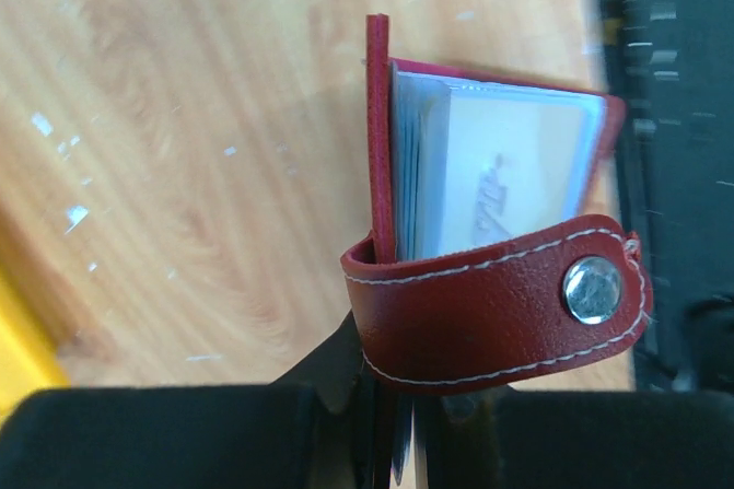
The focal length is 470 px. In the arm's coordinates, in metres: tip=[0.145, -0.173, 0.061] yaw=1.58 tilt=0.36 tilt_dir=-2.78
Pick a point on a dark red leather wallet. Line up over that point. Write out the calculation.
Dark red leather wallet: at (467, 323)
Going straight down, the gripper lands at: (420, 226)
Offset right in the picture ≈ 0.018 m
Offset up in the picture ≈ 0.048 m, after correcting for the viewing angle (in raw pixels, the point is below the landing spot)
Picture right, in the arm's axes = (cos(yaw), sin(yaw)) = (cos(1.58), sin(1.58)) = (-0.009, 1.000)
Picture up, in the arm's axes = (-sin(yaw), cos(yaw)) = (-1.000, -0.009)
Move = offset right × picture right + offset up × picture up = 0.018 × (-0.009, 1.000) + 0.048 × (-1.000, -0.009) = (-0.048, 0.018) m
Target = tip + move = (0.145, -0.173) + (-0.048, 0.018) = (0.097, -0.155) m
Distance to move = √((-0.048)² + 0.018²) = 0.051 m
Already lined up (within 0.02 m)? 0.051 ≥ 0.02, so no
